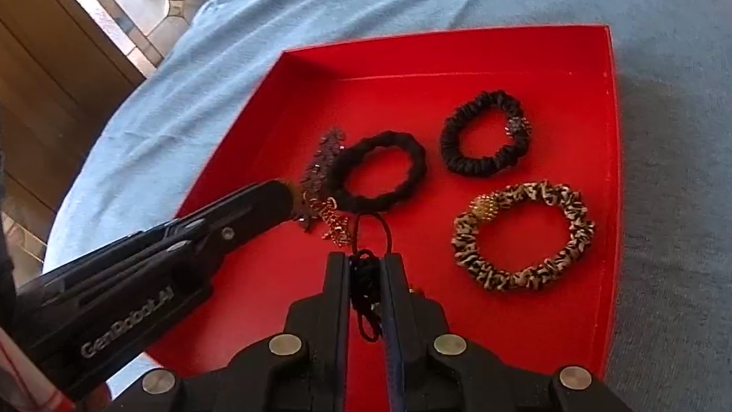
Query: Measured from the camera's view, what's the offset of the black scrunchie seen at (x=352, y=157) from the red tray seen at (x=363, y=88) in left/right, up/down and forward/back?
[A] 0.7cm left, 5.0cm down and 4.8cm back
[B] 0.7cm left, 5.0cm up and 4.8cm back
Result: A
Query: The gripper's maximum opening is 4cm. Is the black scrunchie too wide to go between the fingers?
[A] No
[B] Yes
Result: B
